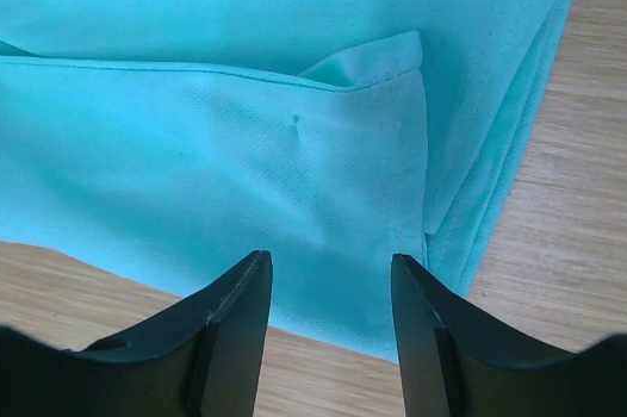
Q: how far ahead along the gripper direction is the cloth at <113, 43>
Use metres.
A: 0.090 m.
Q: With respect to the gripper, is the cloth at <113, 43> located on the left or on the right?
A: Left.
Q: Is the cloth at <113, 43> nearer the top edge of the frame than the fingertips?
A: Yes.
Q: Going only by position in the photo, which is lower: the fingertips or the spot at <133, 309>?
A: The spot at <133, 309>.
